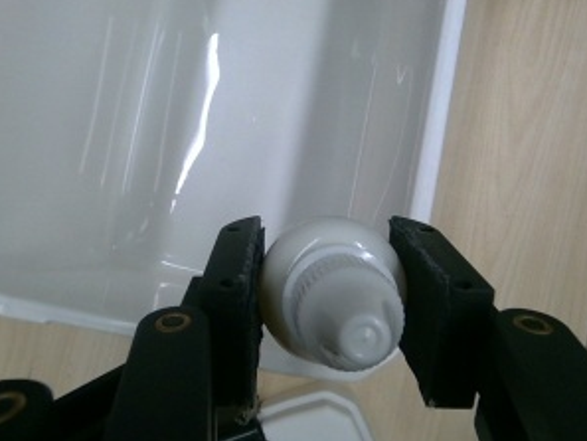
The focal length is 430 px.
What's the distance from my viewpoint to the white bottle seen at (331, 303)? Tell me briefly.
Roughly 8.0 cm.
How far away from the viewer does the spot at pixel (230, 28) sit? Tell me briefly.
About 28.6 cm.
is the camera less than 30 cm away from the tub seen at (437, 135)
Yes
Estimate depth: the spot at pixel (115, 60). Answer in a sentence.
It's 26.8 cm away.
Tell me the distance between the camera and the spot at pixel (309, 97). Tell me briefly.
28.4 cm or so.
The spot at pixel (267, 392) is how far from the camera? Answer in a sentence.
That's 27.3 cm.
